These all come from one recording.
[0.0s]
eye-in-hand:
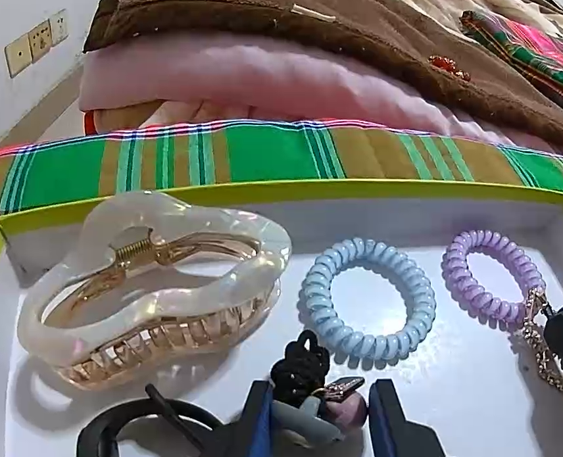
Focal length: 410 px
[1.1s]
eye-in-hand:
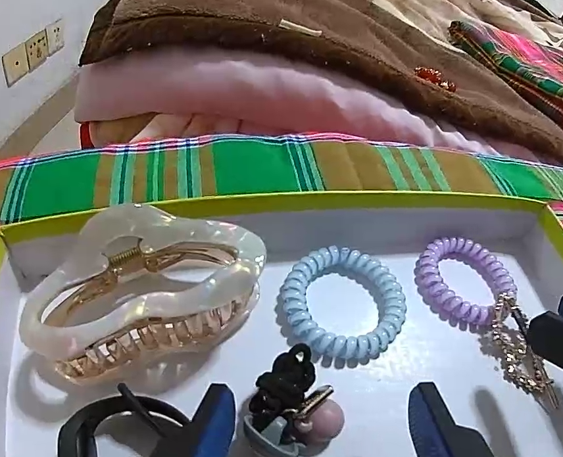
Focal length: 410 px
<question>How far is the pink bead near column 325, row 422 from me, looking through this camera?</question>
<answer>~12.4 cm</answer>
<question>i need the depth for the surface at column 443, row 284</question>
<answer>~17.6 cm</answer>
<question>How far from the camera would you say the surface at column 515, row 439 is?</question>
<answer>~13.4 cm</answer>
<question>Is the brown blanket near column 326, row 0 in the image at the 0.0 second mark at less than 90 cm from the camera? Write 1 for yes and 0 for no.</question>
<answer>1</answer>
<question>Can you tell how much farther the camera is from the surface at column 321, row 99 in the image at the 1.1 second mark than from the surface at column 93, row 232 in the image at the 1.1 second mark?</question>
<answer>~21.9 cm</answer>
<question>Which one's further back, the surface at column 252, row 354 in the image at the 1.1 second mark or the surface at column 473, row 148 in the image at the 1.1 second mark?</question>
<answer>the surface at column 473, row 148 in the image at the 1.1 second mark</answer>
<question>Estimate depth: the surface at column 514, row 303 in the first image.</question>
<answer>~15.9 cm</answer>
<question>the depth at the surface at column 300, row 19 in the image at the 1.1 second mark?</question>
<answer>~37.1 cm</answer>
